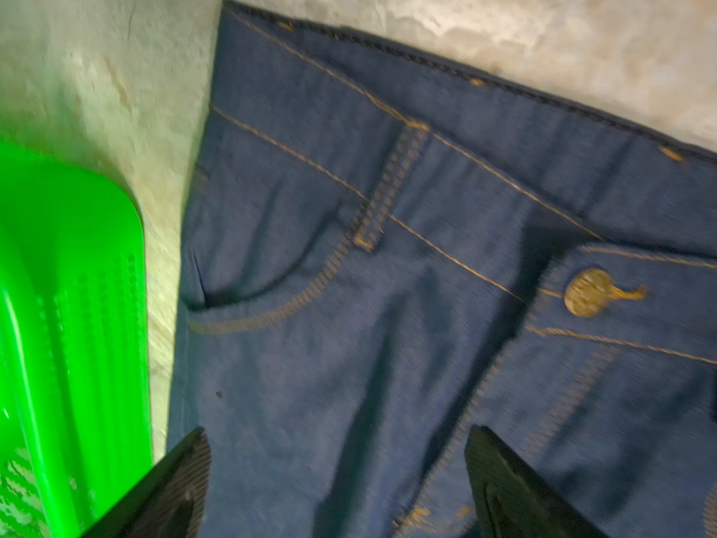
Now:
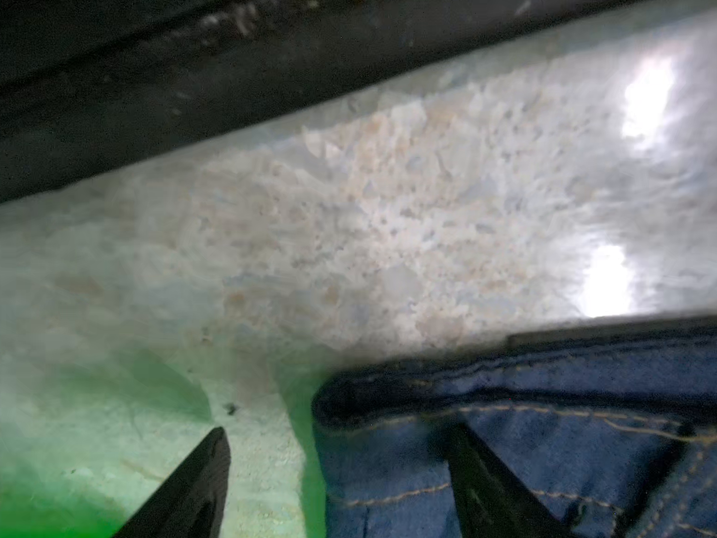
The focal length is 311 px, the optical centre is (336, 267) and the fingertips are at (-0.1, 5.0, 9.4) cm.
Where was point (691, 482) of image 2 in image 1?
[398, 162]
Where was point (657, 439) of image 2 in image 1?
[392, 120]
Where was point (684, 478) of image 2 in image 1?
[394, 157]
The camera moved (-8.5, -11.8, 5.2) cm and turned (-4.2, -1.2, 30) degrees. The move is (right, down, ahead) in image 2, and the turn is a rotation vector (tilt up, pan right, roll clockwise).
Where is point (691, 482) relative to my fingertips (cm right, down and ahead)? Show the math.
Same point in image 1: (398, 162)
Lens distortion: small
Corrected for the turn = (398, 162) rotated by (4.2, 1.2, -30) degrees = (338, 117)
Disparity in y = 117 − 482 = -365 px
Pixels from centre = 117 − 267 = -150 px
Depth = (focal length × move down − pixels from centre × move ahead) ÷ disparity = (311 × (-11.8) − (-150) × 5.2) ÷ (-365) = (-3669.8 − (-780)) ÷ (-365) = -2889.8 ÷ (-365) = 7.9 cm
Right of the camera ≈ 9.1 cm
Down from the camera ≈ 5.2 cm
Offset = (right, down, depth) − fingertips = (9.1, 5.2, 7.9) − (-0.1, 5.0, 9.4) = (9.2, 0.2, -1.5) cm
Would the fingertips close on that exact spot? no
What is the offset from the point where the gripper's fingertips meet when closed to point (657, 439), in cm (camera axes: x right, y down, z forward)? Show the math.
Same point in image 1: (392, 120)
Lens distortion: small
Corrected for the turn = (392, 120) rotated by (4.2, 1.2, -30) degrees = (310, 81)
Disparity in y = 81 − 439 = -358 px
Pixels from centre = 81 − 267 = -186 px
Depth = (focal length × move down − pixels from centre × move ahead) ÷ disparity = (311 × (-11.8) − (-186) × 5.2) ÷ (-358) = (-3669.8 − (-967.2)) ÷ (-358) = -2702.6 ÷ (-358) = 7.5 cm
Right of the camera ≈ 7.8 cm
Down from the camera ≈ 4.0 cm
Offset = (right, down, depth) − fingertips = (7.8, 4.0, 7.5) − (-0.1, 5.0, 9.4) = (7.9, -1.0, -1.9) cm
Would the fingertips close on that exact spot? no
